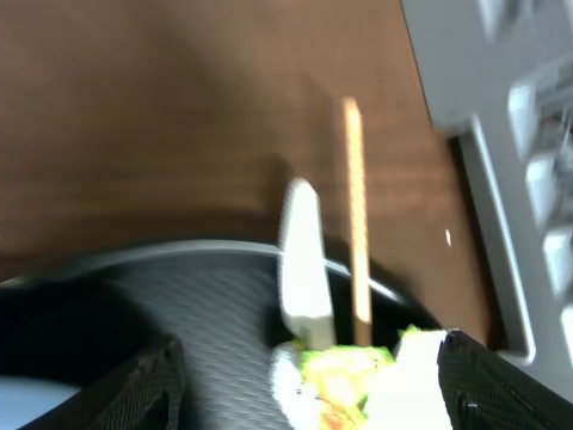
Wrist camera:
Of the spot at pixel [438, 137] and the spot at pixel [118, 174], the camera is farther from the spot at pixel [438, 137].
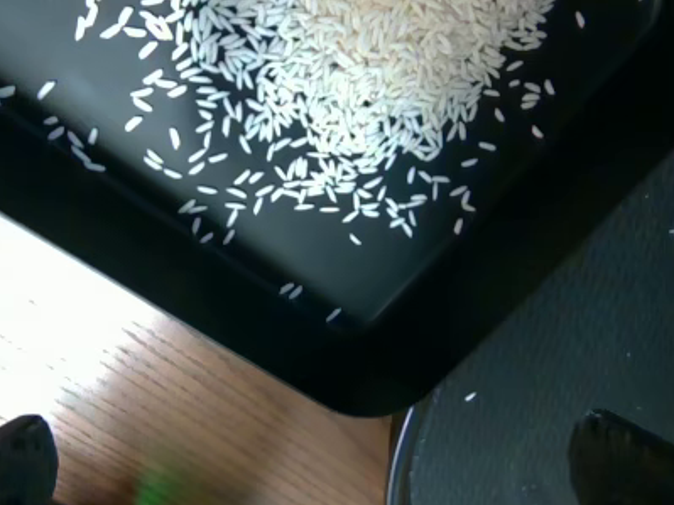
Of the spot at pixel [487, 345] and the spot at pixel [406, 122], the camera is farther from the spot at pixel [487, 345].
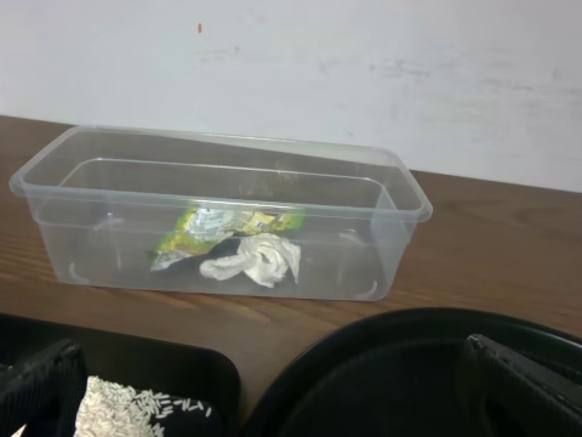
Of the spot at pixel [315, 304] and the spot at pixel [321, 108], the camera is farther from the spot at pixel [321, 108].
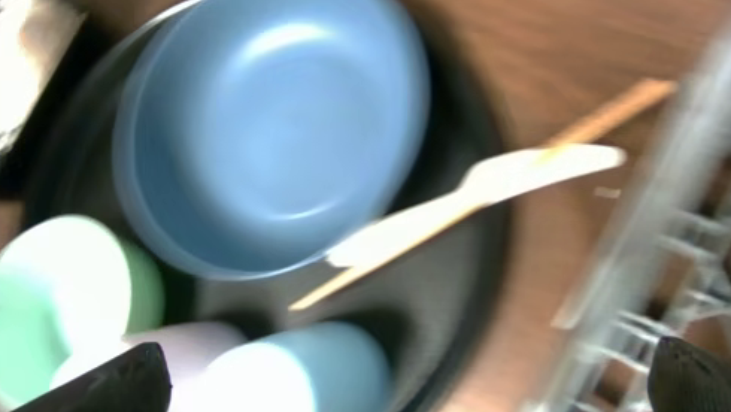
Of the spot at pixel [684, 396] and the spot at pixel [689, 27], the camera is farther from the spot at pixel [689, 27].
